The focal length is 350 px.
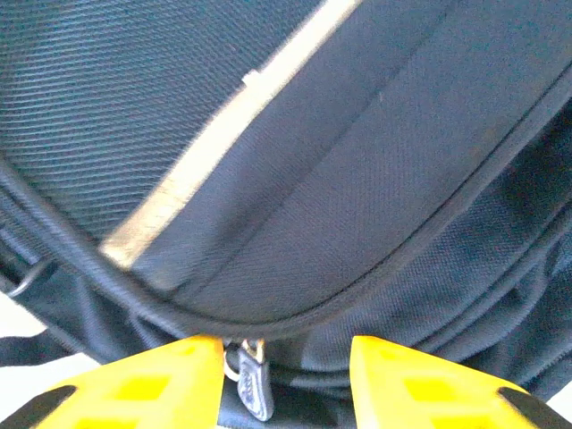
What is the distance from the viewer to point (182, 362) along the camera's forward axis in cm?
7.4

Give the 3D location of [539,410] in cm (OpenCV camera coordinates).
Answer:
(4.2, 3.2, 5.8)

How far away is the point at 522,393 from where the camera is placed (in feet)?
0.20

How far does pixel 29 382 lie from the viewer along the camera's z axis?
0.658 feet

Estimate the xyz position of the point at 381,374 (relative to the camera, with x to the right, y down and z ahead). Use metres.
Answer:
(0.019, 0.031, 0.070)

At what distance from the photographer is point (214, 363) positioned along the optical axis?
8.4cm

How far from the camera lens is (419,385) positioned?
70mm

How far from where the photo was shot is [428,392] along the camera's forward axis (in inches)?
2.75

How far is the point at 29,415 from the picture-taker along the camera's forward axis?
0.06 meters

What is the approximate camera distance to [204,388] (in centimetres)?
7.6

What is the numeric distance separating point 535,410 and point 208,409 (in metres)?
0.06

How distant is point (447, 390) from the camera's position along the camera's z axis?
0.225 feet

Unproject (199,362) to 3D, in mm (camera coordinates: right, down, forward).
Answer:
(-18, 31, 75)
